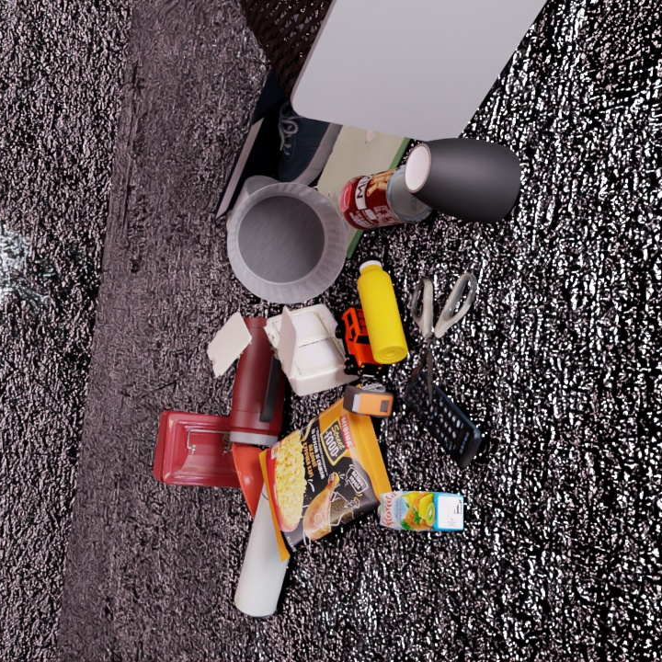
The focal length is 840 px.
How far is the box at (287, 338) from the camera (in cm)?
113.1
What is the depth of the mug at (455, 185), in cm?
89.7
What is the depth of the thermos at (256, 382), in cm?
134.2
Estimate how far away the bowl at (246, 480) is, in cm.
132.0
